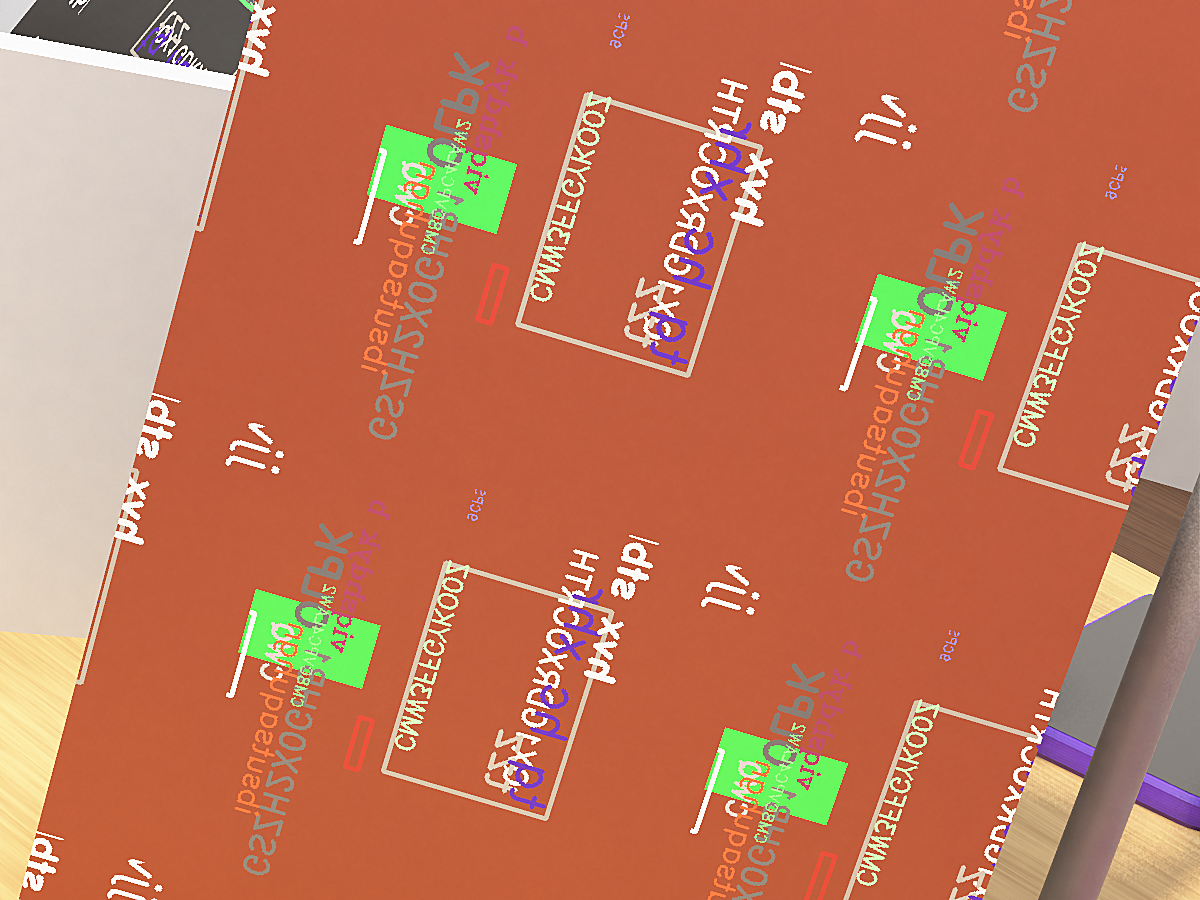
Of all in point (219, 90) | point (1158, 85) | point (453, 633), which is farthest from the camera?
point (219, 90)

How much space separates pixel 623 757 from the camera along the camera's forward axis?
0.483 m

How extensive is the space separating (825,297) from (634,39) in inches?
1.96

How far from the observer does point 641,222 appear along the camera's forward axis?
1.498 feet

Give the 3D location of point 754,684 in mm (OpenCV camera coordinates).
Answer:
(25, 38, 478)

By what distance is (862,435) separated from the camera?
18.30 inches

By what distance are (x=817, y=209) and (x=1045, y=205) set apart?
0.035 m

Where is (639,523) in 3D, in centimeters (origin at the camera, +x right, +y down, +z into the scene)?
(0.6, 1.2, 47.1)

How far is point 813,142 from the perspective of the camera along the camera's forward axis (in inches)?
17.79

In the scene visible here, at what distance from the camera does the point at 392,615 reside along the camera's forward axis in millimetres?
477

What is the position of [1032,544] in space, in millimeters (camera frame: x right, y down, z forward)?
(69, 15, 469)

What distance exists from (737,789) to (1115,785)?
120 millimetres

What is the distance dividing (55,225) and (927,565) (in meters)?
0.199

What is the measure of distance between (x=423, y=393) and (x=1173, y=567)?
0.171 metres

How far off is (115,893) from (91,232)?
0.478 feet

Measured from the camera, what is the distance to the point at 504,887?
19.30 inches

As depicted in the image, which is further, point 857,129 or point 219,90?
point 219,90

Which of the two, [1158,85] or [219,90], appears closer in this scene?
[1158,85]

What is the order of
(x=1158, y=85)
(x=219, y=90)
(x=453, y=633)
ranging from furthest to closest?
1. (x=219, y=90)
2. (x=453, y=633)
3. (x=1158, y=85)

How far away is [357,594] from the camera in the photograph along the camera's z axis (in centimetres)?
47.6

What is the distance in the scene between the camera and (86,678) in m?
0.482

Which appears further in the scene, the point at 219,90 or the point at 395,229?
the point at 219,90

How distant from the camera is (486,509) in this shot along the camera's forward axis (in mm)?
471
